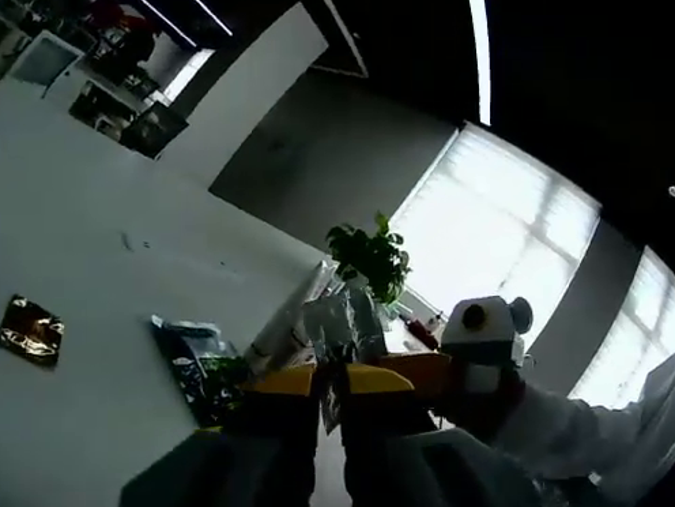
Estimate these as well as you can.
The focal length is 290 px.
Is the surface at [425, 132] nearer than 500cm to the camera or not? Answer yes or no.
yes
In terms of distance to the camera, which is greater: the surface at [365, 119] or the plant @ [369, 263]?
surface at [365, 119]
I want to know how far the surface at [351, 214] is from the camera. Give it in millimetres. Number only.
2867
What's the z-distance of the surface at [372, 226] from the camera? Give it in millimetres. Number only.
2765
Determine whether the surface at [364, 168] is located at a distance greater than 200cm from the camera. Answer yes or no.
yes
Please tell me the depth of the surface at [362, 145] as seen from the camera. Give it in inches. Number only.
118.3
